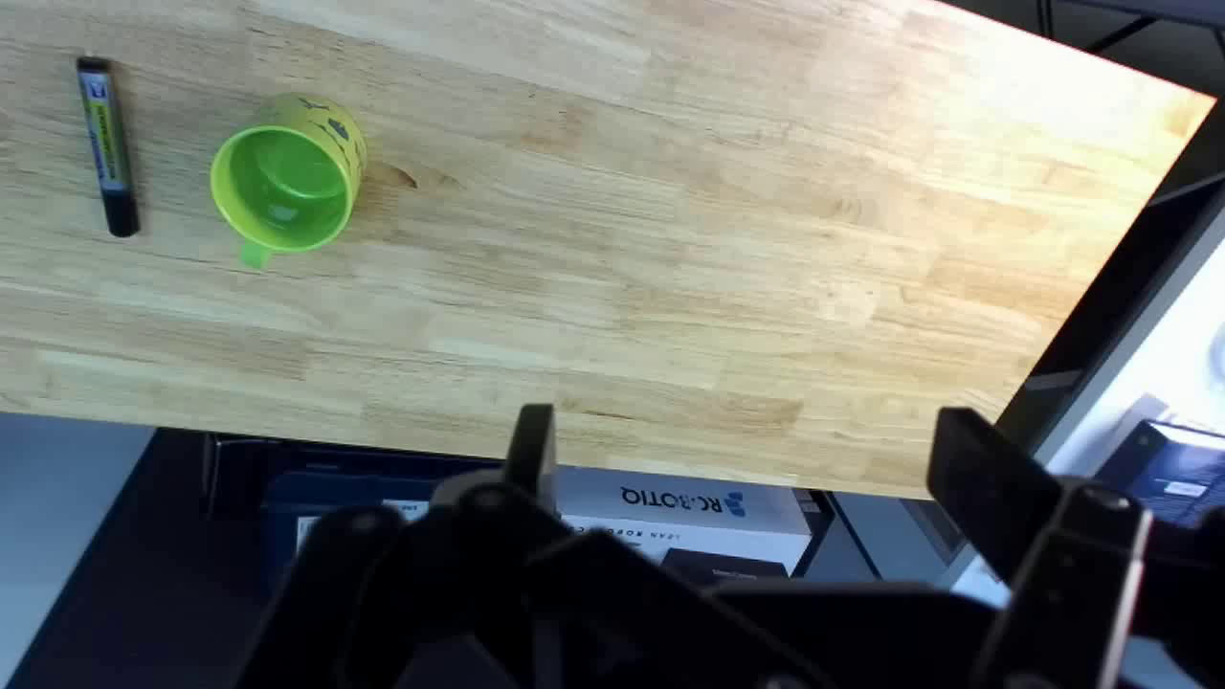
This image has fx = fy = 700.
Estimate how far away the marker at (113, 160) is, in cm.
49.1
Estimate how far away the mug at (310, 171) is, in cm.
49.9
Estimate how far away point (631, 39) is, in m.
0.540
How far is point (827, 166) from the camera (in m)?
0.628
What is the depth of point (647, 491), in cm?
110.0
